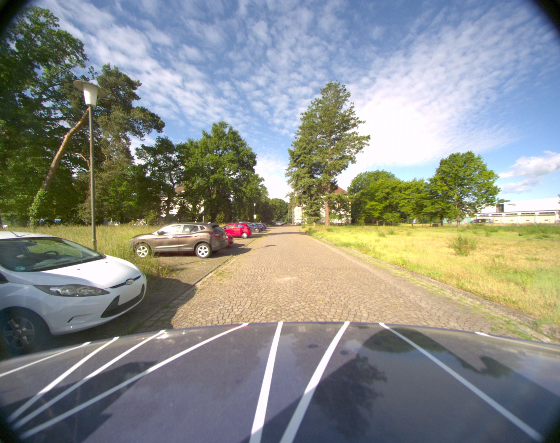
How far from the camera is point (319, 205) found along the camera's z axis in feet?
134

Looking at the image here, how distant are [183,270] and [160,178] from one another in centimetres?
3172

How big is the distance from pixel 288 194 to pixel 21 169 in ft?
126

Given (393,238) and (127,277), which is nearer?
(127,277)

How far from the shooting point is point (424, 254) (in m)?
9.16

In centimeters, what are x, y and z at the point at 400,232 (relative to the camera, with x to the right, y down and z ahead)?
(1371, 104, 2268)

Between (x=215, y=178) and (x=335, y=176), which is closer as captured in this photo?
(x=335, y=176)

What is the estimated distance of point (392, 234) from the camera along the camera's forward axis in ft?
67.8

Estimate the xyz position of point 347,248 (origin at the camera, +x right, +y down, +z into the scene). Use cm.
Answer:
(388, 143, 1150)

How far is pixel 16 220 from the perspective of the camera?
119 feet

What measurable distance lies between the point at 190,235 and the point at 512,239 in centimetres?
2183

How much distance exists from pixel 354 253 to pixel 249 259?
5.29 metres

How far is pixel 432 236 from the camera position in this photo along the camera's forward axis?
17.2 m

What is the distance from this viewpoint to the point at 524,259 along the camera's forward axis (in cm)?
764

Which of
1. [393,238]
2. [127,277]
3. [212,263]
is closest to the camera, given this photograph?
[127,277]

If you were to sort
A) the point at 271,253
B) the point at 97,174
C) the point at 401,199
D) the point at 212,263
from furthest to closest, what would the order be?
the point at 401,199 → the point at 97,174 → the point at 271,253 → the point at 212,263

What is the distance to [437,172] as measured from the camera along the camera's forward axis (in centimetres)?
3235

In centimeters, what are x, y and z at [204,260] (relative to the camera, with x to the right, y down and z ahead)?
(-335, 160, 862)

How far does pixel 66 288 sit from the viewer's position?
9.09ft

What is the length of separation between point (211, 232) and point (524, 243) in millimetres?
18375

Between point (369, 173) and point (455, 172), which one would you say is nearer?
point (455, 172)

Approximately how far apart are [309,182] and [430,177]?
68.1 feet

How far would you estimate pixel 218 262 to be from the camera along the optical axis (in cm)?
851
